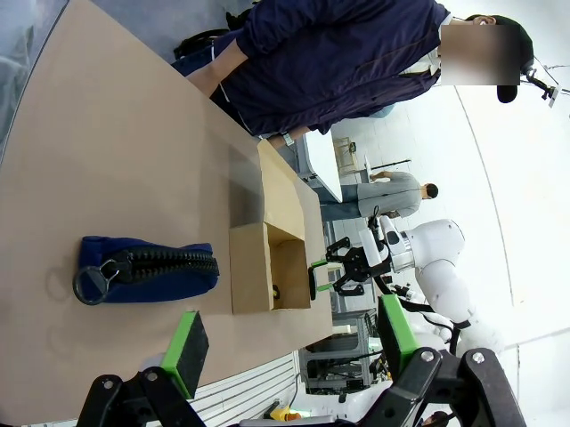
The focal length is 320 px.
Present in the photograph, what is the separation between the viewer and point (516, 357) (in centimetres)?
309.3

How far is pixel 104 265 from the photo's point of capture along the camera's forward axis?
0.305 meters

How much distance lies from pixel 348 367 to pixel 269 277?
2480 millimetres

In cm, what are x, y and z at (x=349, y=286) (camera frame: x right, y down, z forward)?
(16.1, 17.4, 79.4)

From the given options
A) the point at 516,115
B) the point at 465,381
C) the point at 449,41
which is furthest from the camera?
the point at 516,115

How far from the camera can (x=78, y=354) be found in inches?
11.93

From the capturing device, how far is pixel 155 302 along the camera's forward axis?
0.443m

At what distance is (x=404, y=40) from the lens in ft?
2.154

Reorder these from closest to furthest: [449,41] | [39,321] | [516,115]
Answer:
[39,321], [449,41], [516,115]

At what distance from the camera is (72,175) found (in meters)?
0.345

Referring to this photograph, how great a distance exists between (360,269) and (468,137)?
4.425 metres

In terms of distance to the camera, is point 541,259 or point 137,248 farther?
point 541,259

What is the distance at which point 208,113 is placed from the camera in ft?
2.230

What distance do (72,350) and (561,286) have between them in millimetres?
4730

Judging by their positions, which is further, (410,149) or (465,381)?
(410,149)

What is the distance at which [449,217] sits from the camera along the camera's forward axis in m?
4.045

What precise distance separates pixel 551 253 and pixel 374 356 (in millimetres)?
2883

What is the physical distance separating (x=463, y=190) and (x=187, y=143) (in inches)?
170.78

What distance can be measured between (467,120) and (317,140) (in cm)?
378.4

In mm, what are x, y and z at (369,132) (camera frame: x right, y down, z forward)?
(1322, -1358, 4905)

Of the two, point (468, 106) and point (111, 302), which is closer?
point (111, 302)

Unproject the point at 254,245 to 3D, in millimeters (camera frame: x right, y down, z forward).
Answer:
(-64, 54, 650)

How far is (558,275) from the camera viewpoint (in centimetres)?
306.4
